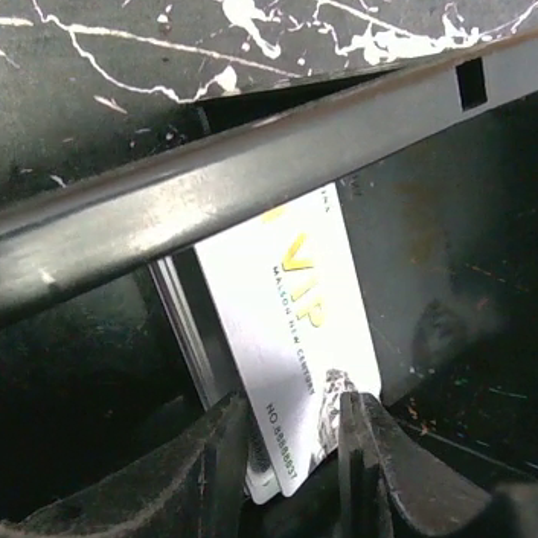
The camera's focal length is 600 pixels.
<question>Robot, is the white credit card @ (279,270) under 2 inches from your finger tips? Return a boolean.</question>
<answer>true</answer>
